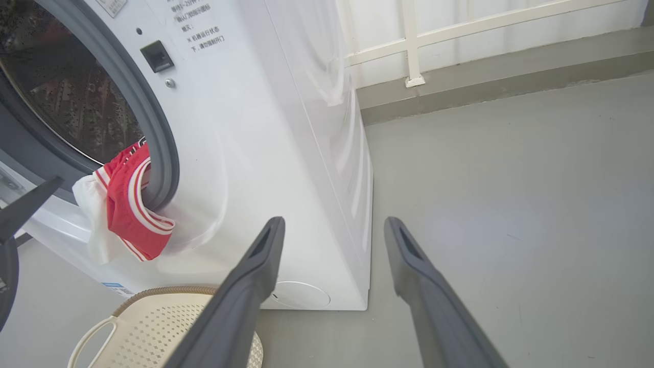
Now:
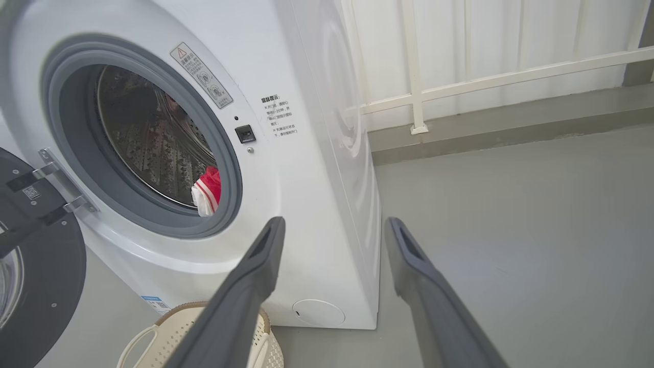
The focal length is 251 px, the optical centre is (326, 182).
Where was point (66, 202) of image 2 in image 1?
out of view
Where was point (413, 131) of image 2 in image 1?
[408, 83]
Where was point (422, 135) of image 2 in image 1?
[418, 88]
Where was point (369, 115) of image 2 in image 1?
[358, 67]
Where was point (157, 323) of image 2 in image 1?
[115, 313]
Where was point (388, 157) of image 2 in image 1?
[379, 114]
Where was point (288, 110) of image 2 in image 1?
[203, 3]
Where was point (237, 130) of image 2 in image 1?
[144, 51]
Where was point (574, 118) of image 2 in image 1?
[589, 61]
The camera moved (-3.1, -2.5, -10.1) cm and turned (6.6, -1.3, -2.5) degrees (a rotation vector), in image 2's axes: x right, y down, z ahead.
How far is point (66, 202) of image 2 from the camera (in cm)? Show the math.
Same point in image 1: out of view, so can't triangulate
Estimated depth ≈ 44.4 cm
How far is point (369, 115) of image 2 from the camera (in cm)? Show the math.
Same point in image 1: (358, 67)
Lens distortion: small
With the camera's turn undone = (358, 67) rotated by (-6.6, 1.3, 2.5) degrees = (366, 102)
Shift in y = 102 - 115 = -13 px
Pixels from centre = 102 - 182 = -80 px
Depth = (focal length * move down - pixels from centre * move ahead) / shift = (251 * (-2.5) - (-80) * (-10.1)) / (-13) = (-627.5 - 808) / (-13) = -1435.5 / (-13) = 110.4 cm
